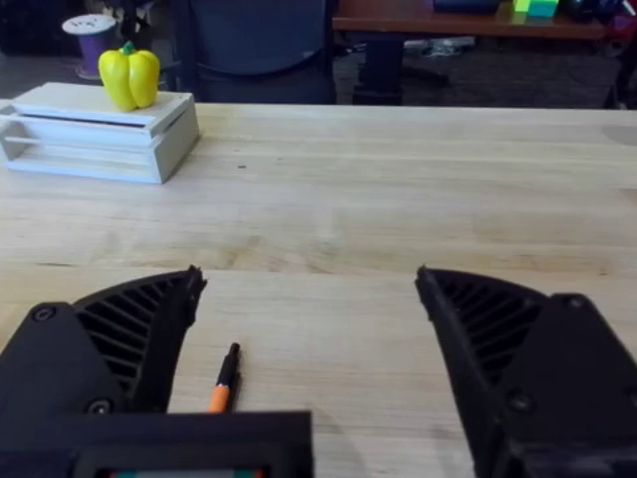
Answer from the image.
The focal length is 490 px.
From the look of it, point (x=349, y=324) is 14.3in from the camera.
From the look of it, the pen located at (x=223, y=379) is 12.6in from the camera.
From the look of it, point (x=434, y=68) is 107.5in from the camera.
